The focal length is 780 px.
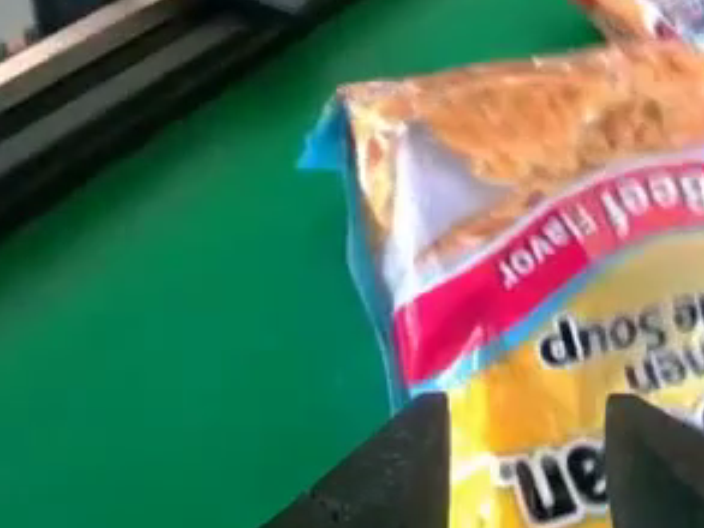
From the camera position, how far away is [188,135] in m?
0.195

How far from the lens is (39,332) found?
0.533 ft

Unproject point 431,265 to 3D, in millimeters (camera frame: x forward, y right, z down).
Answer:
(146, 15, 0)

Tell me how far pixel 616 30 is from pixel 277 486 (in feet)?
0.522

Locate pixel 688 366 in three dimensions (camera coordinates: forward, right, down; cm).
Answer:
(14.1, 6.4, 1.9)

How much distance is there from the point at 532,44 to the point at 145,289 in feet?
0.447

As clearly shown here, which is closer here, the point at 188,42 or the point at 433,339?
the point at 433,339

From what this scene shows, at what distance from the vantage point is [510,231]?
0.482 ft

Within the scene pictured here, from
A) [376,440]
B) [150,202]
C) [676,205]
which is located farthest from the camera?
[150,202]

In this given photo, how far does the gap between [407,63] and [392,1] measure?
1.04 inches

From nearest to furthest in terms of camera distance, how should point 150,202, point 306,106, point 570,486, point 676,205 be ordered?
point 570,486
point 676,205
point 150,202
point 306,106

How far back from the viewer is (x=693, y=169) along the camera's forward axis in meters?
0.153

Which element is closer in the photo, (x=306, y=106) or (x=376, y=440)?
(x=376, y=440)

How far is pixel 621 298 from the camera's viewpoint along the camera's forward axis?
144 mm

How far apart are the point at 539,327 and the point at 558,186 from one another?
0.029 metres

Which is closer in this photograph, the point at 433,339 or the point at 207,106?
the point at 433,339

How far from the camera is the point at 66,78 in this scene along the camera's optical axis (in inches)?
7.19

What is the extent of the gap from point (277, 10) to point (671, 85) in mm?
97

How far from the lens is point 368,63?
0.218 meters

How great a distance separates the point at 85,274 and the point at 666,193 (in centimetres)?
12.1

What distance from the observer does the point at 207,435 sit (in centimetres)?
15.4

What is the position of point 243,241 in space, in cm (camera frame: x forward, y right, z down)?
(18.0, -2.3, -0.5)

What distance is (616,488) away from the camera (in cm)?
9.4
